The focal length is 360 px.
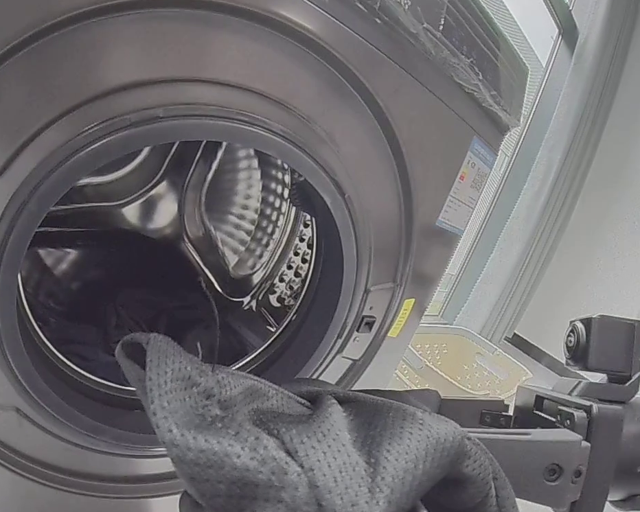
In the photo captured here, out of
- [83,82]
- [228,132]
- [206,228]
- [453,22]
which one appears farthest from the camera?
[206,228]

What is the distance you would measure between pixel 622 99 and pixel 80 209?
2835 millimetres

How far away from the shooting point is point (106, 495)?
0.958 feet

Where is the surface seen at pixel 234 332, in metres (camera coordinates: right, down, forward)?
(-0.116, 0.102, 0.469)

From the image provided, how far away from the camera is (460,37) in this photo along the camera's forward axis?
0.948 ft

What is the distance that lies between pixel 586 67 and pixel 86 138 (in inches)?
90.01

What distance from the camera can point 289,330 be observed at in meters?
0.42

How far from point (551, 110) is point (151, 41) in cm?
215.6

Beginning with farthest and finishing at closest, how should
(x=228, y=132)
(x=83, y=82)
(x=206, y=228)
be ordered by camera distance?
(x=206, y=228) → (x=228, y=132) → (x=83, y=82)

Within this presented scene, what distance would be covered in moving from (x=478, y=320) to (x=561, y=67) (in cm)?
154.9

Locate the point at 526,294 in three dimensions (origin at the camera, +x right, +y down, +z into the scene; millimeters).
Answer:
(1318, 240, 2061)

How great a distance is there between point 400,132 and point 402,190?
2.35 inches

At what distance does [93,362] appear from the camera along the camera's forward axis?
0.35 metres

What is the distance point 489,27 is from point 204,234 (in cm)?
48.1

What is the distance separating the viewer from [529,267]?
1907 mm

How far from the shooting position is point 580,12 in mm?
1520

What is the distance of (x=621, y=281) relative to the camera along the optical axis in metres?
1.74

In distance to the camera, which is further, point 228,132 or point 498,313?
point 498,313

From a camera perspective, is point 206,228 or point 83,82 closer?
point 83,82

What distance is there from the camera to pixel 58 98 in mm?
175

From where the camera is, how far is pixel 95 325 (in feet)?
1.27

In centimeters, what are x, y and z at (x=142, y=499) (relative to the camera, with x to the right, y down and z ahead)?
(-19.9, 26.5, 32.1)

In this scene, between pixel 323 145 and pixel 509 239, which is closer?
pixel 323 145
